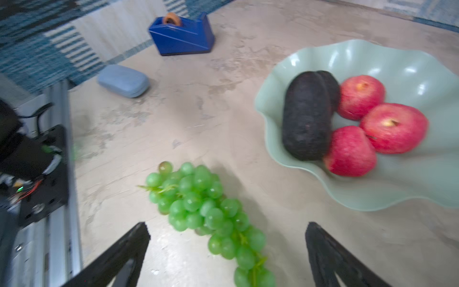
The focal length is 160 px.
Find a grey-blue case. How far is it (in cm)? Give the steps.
Pixel: (123, 81)
Opposite edges: (118, 94), (128, 67)
Size in pixels = √((128 - 118)² + (94 - 67)²) = 29 px
Actual size ≈ 6.3 cm
Depth = focal length · actual size / size in pixels = 160 · 6.3 / 29 = 34.8 cm
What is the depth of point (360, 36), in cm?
34.5
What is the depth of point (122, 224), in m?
0.227
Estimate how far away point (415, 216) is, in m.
0.173
